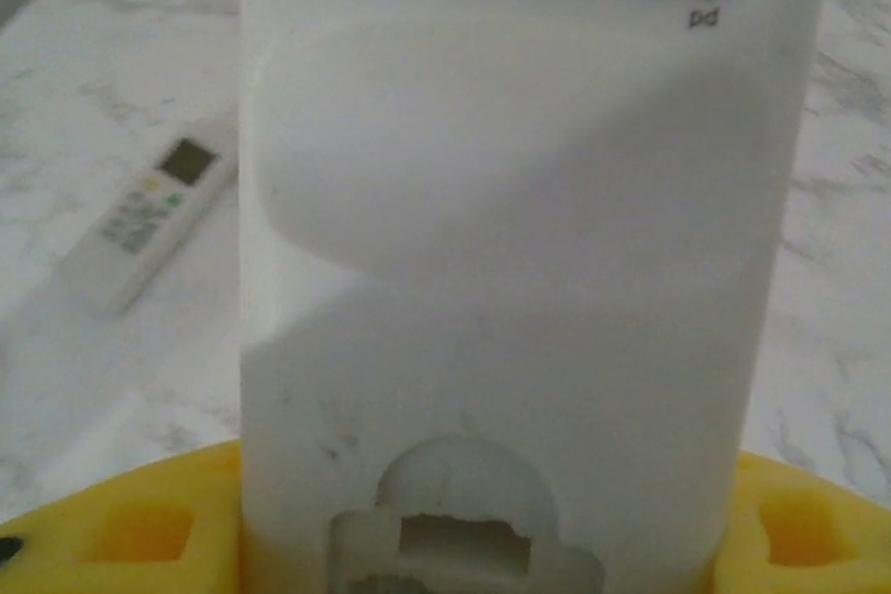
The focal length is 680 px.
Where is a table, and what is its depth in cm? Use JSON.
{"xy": [35, 358], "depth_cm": 40.3}
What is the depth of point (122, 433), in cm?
36.5
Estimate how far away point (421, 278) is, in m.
0.062
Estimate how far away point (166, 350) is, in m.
0.385
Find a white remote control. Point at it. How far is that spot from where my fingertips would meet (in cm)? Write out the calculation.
Where the fingertips would meet: at (465, 469), depth ≈ 9.3 cm
White remote control: at (513, 221), depth ≈ 6.0 cm
Forward = object depth - fingertip depth = 6.0 - 9.3 = -3.3 cm
Right of the fingertips ≈ 0.4 cm
Down from the fingertips ≈ -3.5 cm
Distance = sqrt(forward^2 + right^2 + down^2) = sqrt((-3.3)^2 + 0.4^2 + (-3.5)^2) = 4.8 cm
